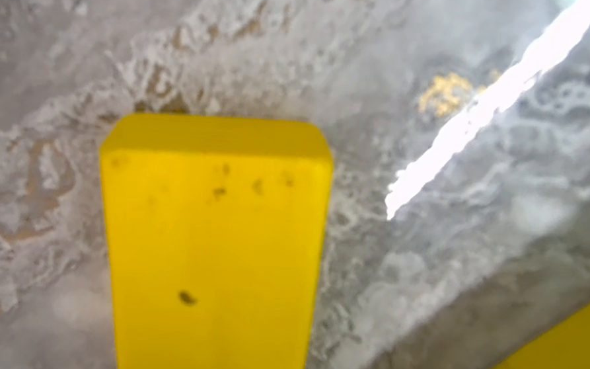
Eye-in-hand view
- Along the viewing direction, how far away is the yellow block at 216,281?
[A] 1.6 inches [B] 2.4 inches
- [B] 2.4 inches
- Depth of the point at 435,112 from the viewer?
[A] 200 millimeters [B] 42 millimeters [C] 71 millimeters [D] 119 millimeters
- [C] 71 millimeters
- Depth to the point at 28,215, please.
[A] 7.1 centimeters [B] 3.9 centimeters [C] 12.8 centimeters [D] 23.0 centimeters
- [A] 7.1 centimeters
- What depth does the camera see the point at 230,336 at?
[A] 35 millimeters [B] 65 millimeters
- [B] 65 millimeters
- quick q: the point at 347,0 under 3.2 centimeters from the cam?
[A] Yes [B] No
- [B] No
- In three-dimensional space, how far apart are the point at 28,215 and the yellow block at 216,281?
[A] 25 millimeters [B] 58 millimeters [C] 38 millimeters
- [C] 38 millimeters
